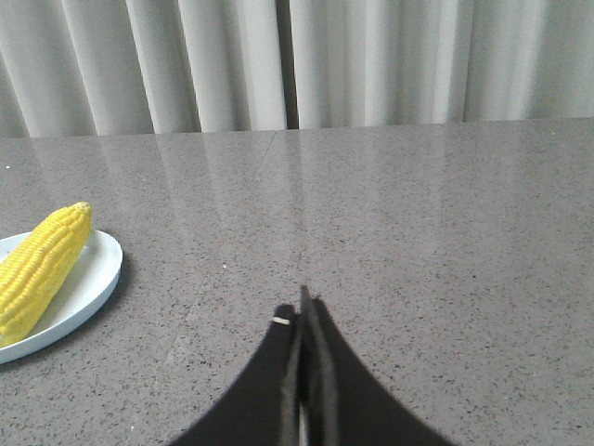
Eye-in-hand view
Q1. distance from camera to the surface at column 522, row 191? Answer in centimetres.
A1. 51.7 cm

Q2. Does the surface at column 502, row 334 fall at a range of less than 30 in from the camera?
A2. yep

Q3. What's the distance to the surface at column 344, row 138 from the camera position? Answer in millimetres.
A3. 718 mm

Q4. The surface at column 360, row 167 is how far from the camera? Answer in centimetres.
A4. 61.4 cm

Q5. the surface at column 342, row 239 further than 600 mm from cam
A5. nope

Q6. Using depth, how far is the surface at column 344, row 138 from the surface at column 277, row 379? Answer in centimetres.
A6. 66.1 cm

